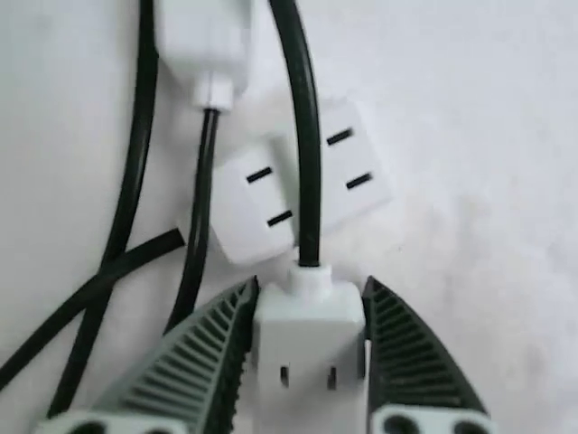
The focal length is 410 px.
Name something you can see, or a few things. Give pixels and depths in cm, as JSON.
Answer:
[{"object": "white two-prong plug", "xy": [309, 339], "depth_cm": 10.3}]

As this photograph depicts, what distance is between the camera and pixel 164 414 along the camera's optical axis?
0.079m

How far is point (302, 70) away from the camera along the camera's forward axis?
9.9 centimetres

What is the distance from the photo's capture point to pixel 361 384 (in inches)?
4.21

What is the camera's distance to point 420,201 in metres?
0.146

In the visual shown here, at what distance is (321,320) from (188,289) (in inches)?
1.66

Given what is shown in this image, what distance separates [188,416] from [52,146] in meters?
0.108

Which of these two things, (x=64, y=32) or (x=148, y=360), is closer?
(x=148, y=360)

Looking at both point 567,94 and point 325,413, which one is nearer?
point 325,413

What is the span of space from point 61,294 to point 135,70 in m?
0.087

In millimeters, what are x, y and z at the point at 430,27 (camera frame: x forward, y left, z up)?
(135, -49, 61)

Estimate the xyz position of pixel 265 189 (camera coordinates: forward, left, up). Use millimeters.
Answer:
(121, 4, 7)

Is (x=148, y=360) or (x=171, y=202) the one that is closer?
(x=148, y=360)

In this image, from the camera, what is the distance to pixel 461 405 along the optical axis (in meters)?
0.083

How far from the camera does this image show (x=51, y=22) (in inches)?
5.30

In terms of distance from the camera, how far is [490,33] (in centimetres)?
13.6

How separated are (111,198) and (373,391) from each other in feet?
0.358

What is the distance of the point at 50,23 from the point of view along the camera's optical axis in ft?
0.442
